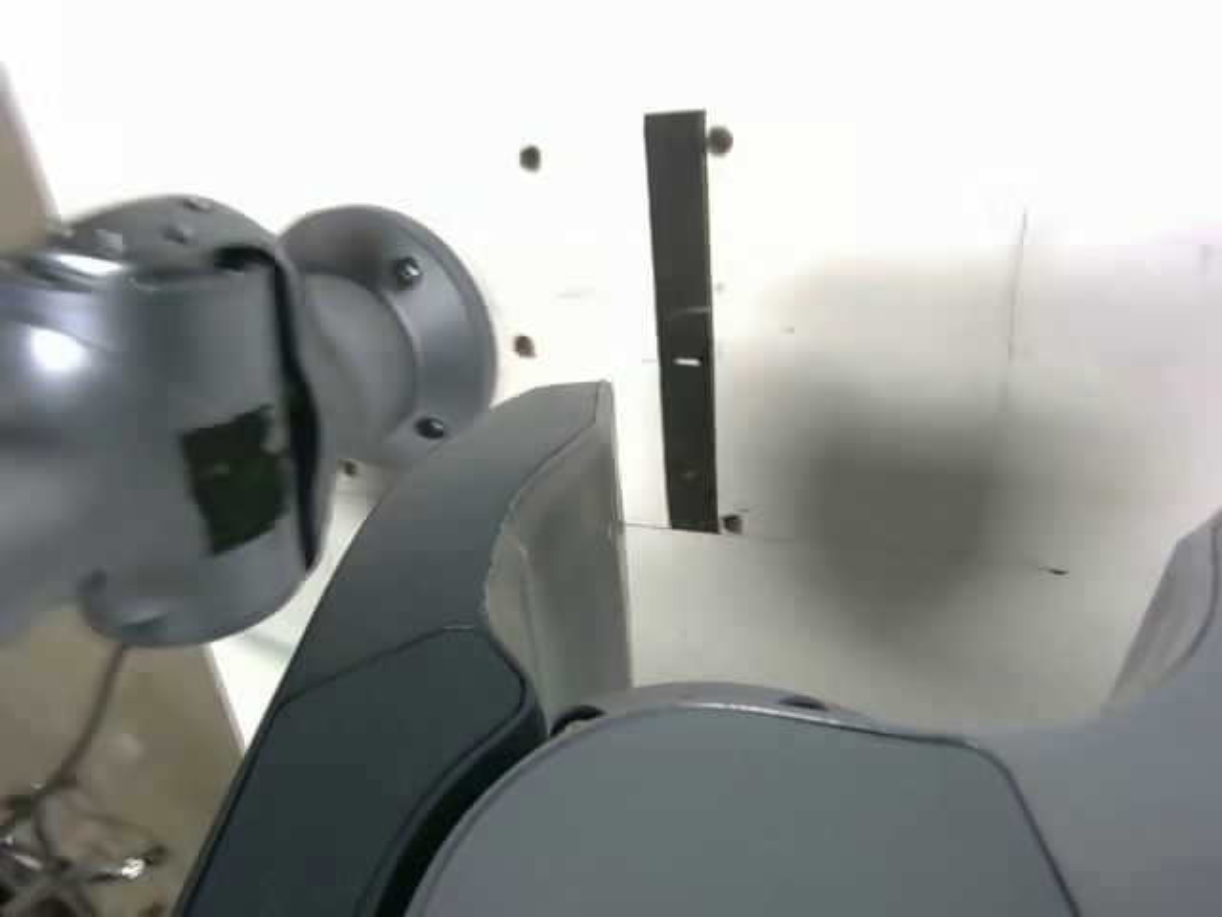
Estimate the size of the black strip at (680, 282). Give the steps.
True span: about 14.8 cm
Endpoints: (675, 114), (689, 530)
Span in pixels = sqrt((689 - 675)^2 + (530 - 114)^2) = 416 px
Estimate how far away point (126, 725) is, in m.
1.884
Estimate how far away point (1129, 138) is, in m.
0.197
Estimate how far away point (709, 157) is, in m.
0.233
